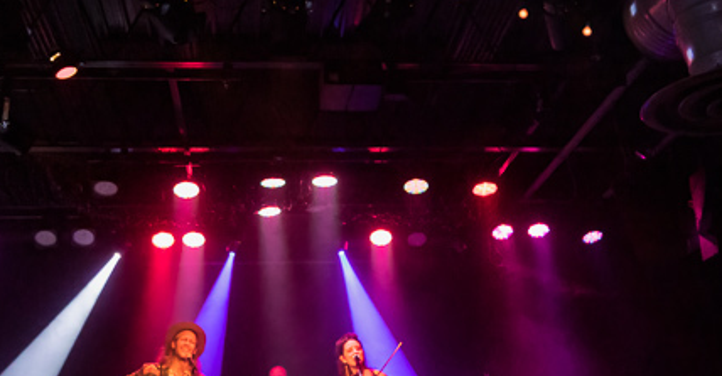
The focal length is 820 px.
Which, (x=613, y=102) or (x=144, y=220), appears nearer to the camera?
(x=613, y=102)

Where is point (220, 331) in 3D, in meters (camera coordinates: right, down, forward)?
(-2.01, 2.02, 11.78)

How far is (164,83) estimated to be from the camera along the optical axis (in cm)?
860

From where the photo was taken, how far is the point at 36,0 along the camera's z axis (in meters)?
6.86

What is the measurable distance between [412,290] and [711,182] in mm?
5269

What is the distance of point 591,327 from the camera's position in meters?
11.6

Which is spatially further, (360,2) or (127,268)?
(127,268)

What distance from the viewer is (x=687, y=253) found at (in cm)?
856

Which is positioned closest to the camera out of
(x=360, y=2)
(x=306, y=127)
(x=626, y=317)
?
(x=360, y=2)

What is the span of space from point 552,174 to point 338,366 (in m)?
4.00

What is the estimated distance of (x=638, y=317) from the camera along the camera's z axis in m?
11.5

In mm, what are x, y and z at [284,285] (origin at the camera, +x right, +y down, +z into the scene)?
(-1136, 1420, 12159)

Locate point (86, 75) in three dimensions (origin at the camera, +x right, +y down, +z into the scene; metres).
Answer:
(-2.61, -1.08, 7.72)

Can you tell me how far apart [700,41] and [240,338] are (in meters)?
8.57

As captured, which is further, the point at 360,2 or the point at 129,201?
the point at 129,201

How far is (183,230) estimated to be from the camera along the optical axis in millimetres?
10672

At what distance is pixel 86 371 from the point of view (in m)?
11.3

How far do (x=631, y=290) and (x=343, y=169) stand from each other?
4426 millimetres

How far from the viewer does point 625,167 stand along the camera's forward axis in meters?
9.13

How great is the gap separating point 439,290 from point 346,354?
3.59m

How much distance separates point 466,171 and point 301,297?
3264 millimetres

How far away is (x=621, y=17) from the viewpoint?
261 inches

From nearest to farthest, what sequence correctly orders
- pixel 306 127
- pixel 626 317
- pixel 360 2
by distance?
pixel 360 2, pixel 306 127, pixel 626 317
